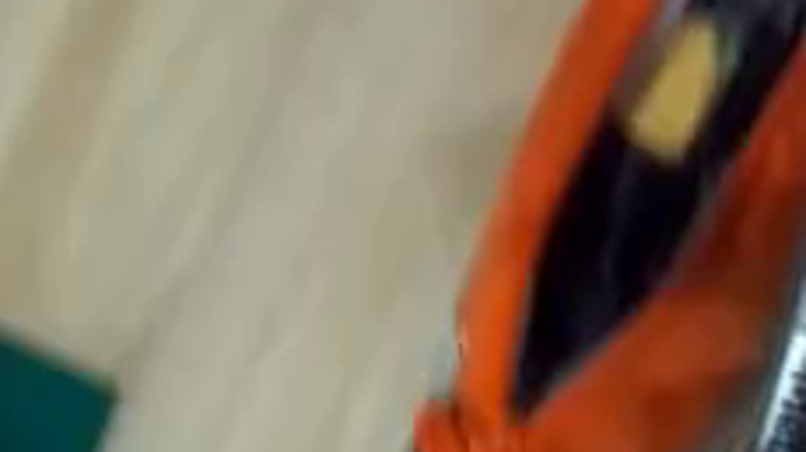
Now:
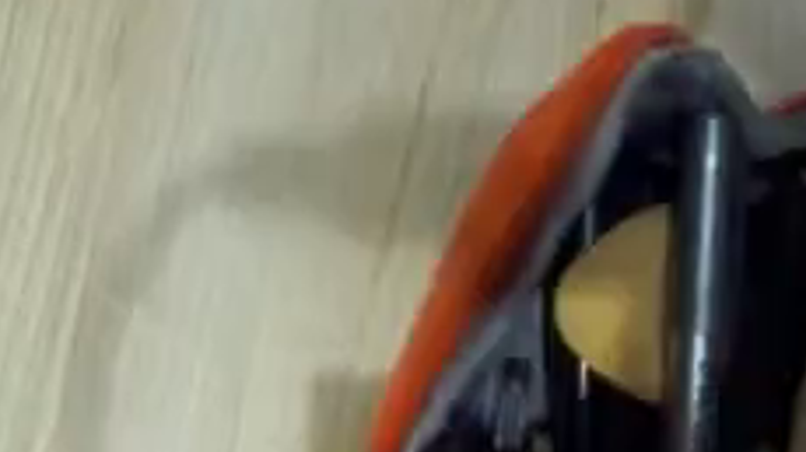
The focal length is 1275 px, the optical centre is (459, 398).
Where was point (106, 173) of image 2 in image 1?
out of view
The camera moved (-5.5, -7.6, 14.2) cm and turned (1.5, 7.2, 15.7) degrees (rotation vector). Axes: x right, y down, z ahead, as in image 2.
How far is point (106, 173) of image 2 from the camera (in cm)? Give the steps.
Match in image 1: out of view, so can't triangulate
Depth by eye ≈ 31.5 cm
